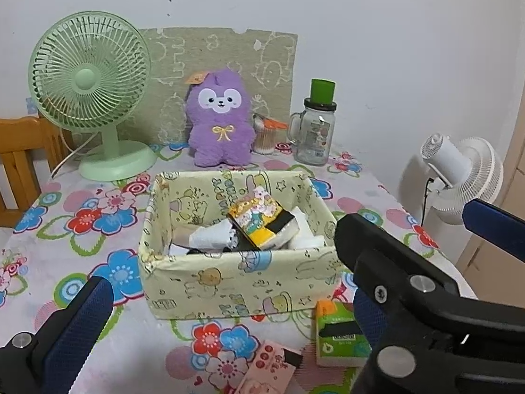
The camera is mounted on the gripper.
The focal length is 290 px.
If I want to set a napkin beside the green lid on the side away from the purple plush, which side of the green lid is that in the image, left or right? -> right
Which way would a fan aimed from the green lid at the purple plush push the air, right or left as seen by the camera? -> left
